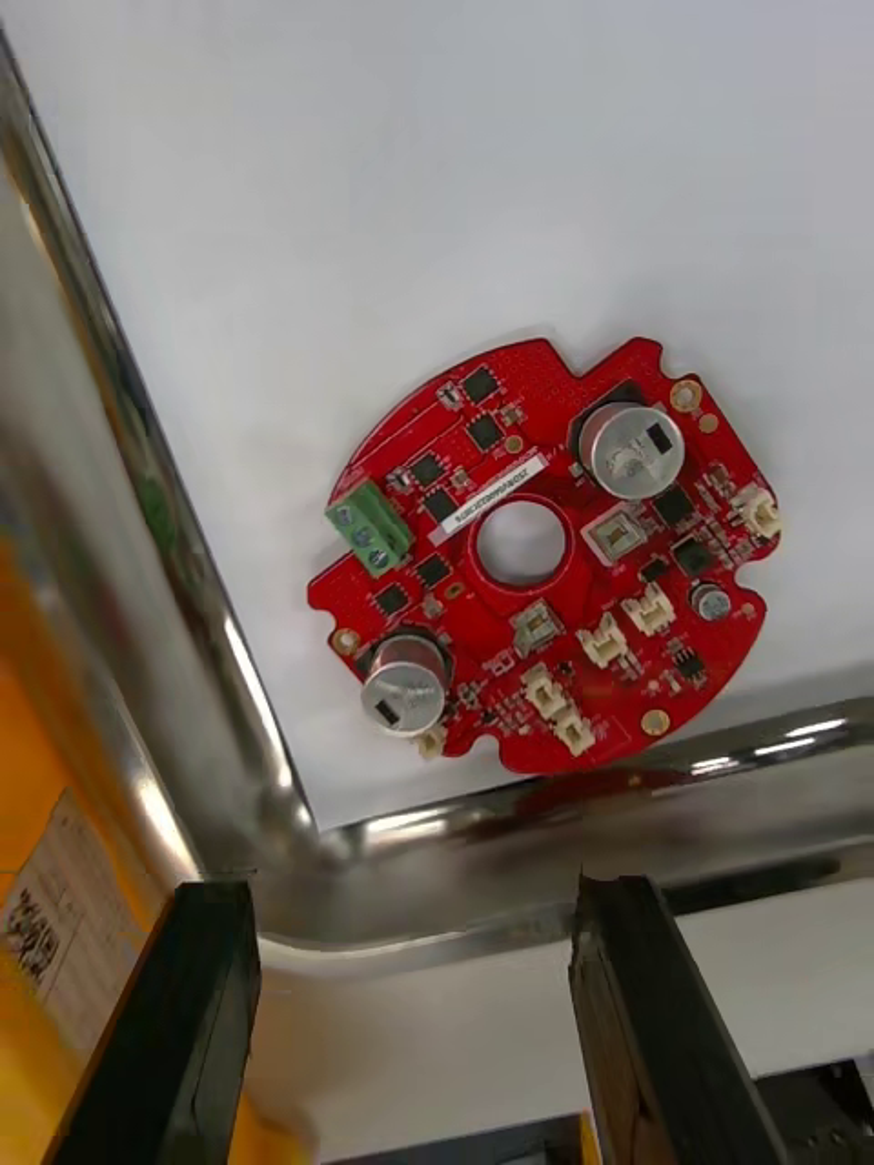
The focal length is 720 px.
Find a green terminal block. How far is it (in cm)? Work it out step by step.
Position in the image: (372, 528)
Edge pixels: (346, 493), (398, 564)
Size in pixels = √((398 - 346)² + (564 - 493)²) = 88 px
Physical size ≈ 1.7 cm
Depth = focal length · physical size / size in pixels = 720 · 1.7 / 88 = 13.9 cm
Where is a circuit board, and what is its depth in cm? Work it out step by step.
Position in the image: (636, 625)
Edge pixels: (428, 382), (663, 735)
Size in pixels = √((663 - 428)² + (735 - 382)²) = 424 px
Physical size ≈ 9.0 cm
Depth = focal length · physical size / size in pixels = 720 · 9.0 / 424 = 15.3 cm
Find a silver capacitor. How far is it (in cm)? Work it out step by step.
Position in the image: (408, 681)
Edge pixels: (391, 732), (423, 635)
Size in pixels = √((423 - 391)² + (732 - 635)²) = 102 px
Physical size ≈ 2.1 cm
Depth = focal length · physical size / size in pixels = 720 · 2.1 / 102 = 14.8 cm
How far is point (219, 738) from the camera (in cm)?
16.0
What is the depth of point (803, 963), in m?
0.216
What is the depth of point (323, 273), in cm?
12.9
